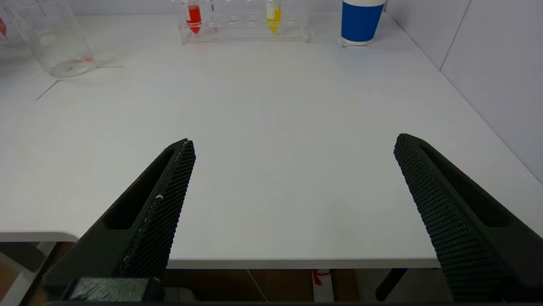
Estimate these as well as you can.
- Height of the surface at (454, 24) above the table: 0.064 m
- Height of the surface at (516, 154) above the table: 0.000 m
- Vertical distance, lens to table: 0.208 m
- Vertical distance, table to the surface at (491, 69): 0.049 m
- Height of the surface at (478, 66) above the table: 0.041 m
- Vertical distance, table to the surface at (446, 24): 0.057 m
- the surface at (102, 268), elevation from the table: 0.144 m
